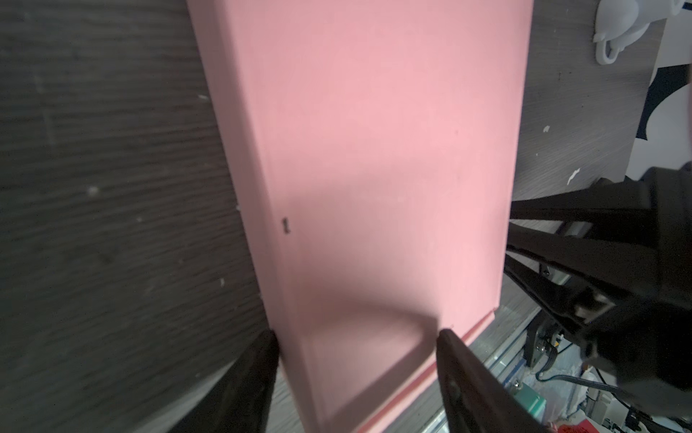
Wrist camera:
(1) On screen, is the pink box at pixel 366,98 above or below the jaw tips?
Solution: Above
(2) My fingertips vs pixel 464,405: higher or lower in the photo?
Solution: Higher
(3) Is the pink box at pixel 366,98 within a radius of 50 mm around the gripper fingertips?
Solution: No
